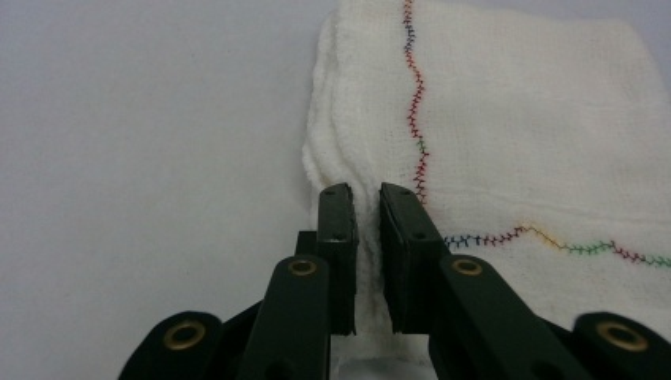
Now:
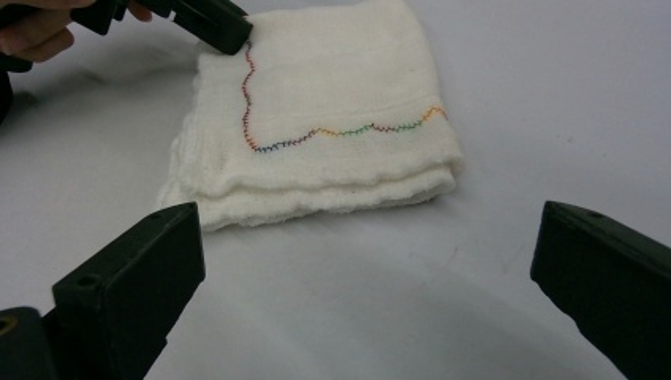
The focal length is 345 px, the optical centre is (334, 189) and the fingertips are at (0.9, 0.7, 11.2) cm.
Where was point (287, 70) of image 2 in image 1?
[476, 107]
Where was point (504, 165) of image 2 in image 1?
out of view
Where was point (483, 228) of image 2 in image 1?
out of view
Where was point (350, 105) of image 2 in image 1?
[577, 199]
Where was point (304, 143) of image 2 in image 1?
[509, 246]
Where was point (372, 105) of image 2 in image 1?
[610, 209]
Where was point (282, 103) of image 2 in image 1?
[474, 167]
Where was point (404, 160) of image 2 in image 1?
[667, 322]
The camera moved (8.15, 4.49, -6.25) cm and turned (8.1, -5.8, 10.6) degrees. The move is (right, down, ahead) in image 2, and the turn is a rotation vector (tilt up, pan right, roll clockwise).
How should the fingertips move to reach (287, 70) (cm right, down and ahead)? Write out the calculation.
In image 1: (476, 107)
Lens distortion: small
Corrected for the turn = (476, 107) rotated by (-8.1, 5.8, -10.6) degrees = (500, 126)
Disparity in x = 500 - 287 = 213 px
Pixels from centre = 500 - 334 = 166 px
Depth = (focal length * move right - pixels from centre * move ahead) / disparity = (345 * 8.15 - 166 * (-6.25)) / 213 = (2811.75 - (-1037.5)) / 213 = 3849.25 / 213 = 18.1 cm
Right of the camera = (x - centre x) * depth / focal length = (287 - 334) * 18.1 / 345 = -2.5 cm
Down from the camera = (y - centre y) * depth / focal length = (70 - 189) * 18.1 / 345 = -6.2 cm
From the fingertips = (right, down, depth) - fingertips = (-2.5, -6.2, 18.1) - (0.9, 0.7, 11.2) = (-3.4, -6.9, 6.9) cm
Would the fingertips close on that exact spot? no
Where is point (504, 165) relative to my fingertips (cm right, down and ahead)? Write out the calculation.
In image 1: out of view, so can't triangulate
Estimated depth ~ 15.5 cm
Right of the camera = (x - centre x) * depth / focal length = (504 - 334) * 15.5 / 345 = 7.6 cm
Down from the camera = (y - centre y) * depth / focal length = (165 - 189) * 15.5 / 345 = -1.1 cm
From the fingertips = (right, down, depth) - fingertips = (7.6, -1.1, 15.5) - (0.9, 0.7, 11.2) = (6.7, -1.8, 4.3) cm
Would the fingertips close on that exact spot? no
